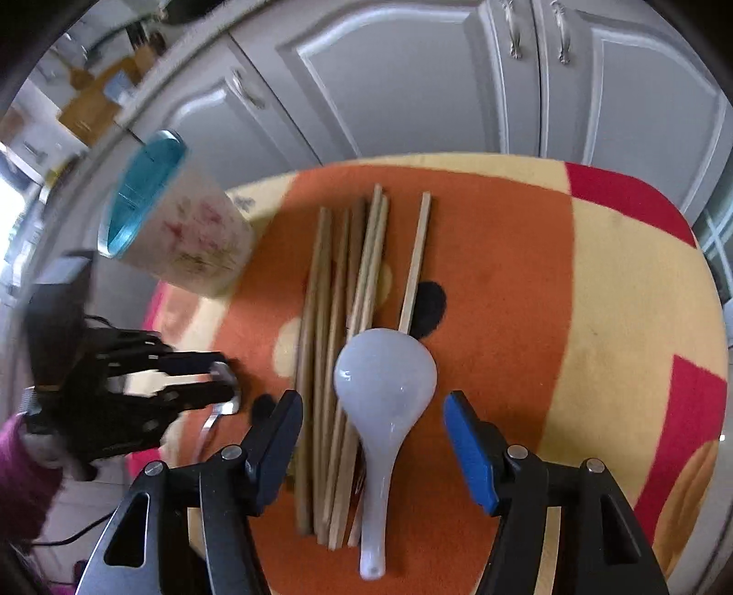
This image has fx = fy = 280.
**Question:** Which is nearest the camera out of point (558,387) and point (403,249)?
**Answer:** Point (558,387)

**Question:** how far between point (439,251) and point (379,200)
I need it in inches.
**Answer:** About 2.7 inches

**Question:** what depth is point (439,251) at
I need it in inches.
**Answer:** About 6.9 inches

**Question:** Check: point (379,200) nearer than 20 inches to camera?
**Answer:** Yes

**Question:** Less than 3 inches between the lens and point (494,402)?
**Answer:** No

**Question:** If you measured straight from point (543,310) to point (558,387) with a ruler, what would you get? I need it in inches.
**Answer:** About 1.8 inches

